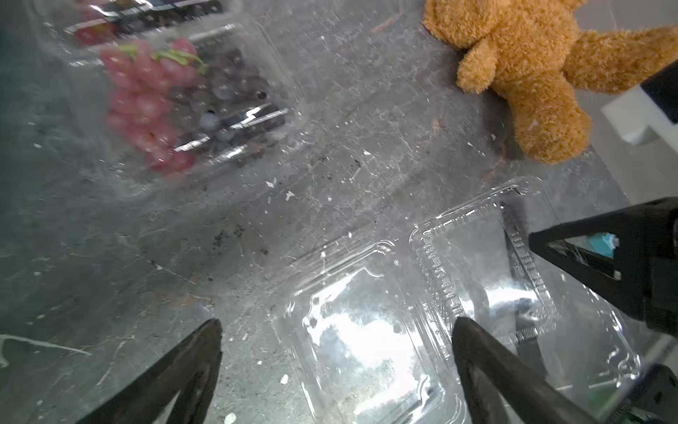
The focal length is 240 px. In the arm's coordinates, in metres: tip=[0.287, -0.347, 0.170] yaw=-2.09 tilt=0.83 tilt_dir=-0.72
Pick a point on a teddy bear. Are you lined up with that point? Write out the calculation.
Teddy bear: at (533, 56)
Going straight down, the gripper lands at: (305, 310)
Offset right in the picture ≈ 0.278 m
Offset up in the picture ≈ 0.289 m
Picture right, in the arm's axes = (cos(yaw), sin(yaw)) = (cos(-2.09), sin(-2.09)) = (-0.496, -0.868)
Picture up, in the arm's axes = (-sin(yaw), cos(yaw)) = (0.868, -0.496)
Move = offset right × picture right + offset up × picture up = 0.278 × (-0.496, -0.868) + 0.289 × (0.868, -0.496) = (0.113, -0.385) m
New position = tip + move = (0.287, -0.347) + (0.113, -0.385) = (0.400, -0.732) m
Distance to move = √(0.113² + (-0.385)²) = 0.401 m
Lined up (within 0.02 m)? 0.401 ≥ 0.02, so no
